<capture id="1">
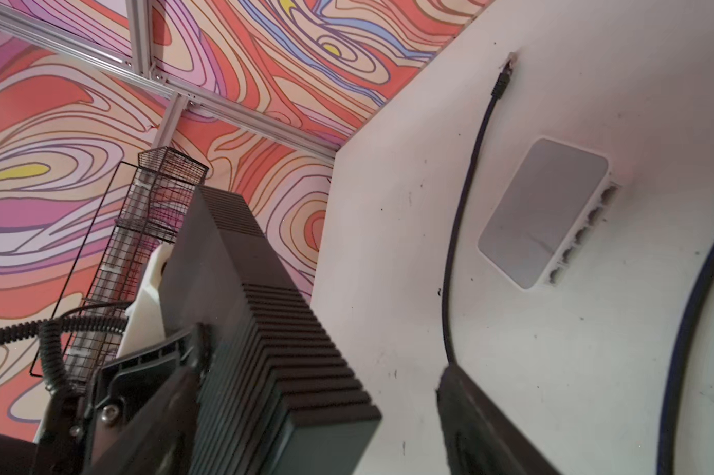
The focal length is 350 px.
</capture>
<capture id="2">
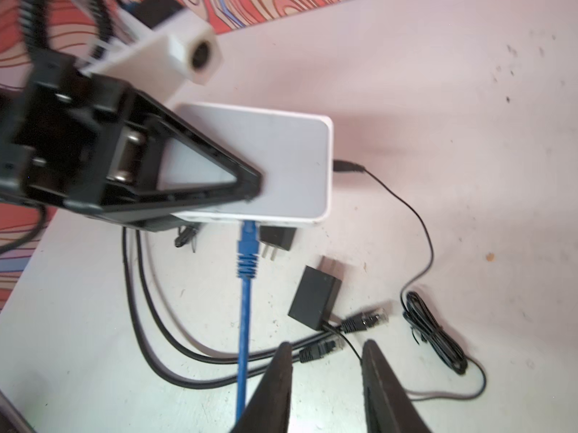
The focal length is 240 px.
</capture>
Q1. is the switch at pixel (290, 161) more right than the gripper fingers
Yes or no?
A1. no

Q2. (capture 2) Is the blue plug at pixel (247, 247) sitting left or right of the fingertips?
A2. left

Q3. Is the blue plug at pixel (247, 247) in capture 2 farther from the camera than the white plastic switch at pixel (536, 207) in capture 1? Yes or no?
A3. no

